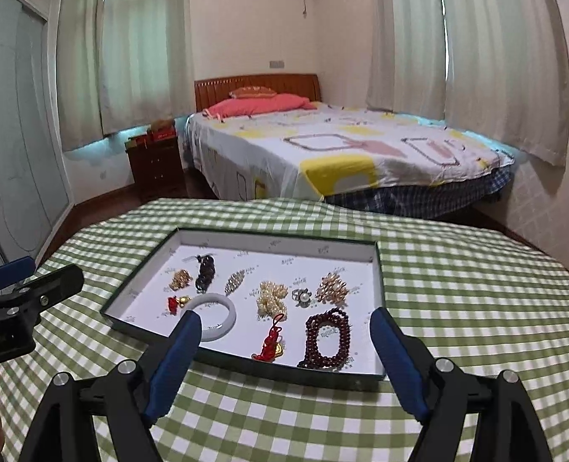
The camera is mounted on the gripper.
Which of the two, pixel <211, 138> or pixel <218, 38>, is further from the camera?
pixel <218, 38>
From this vantage point, how far off is pixel <326, 81>? In m, please. Digits only.
2.51
Let me check the distance from pixel <86, 306> to pixel <326, 81>. In m, please. Digits only.
2.94
Estimate, in the real 3D scene, the distance from pixel <211, 138> to pixel <218, 38>. In m, please. Digits only.
1.58
Quick one: pixel <198, 267> nearer the lens than pixel <155, 322>? True or false?
False.
Given pixel <67, 193> and pixel <86, 306>, return the one closer to the camera.
pixel <86, 306>
Give me the direct distance from pixel <198, 267> to pixel <155, 322>. In m, please. Digits only.
0.12
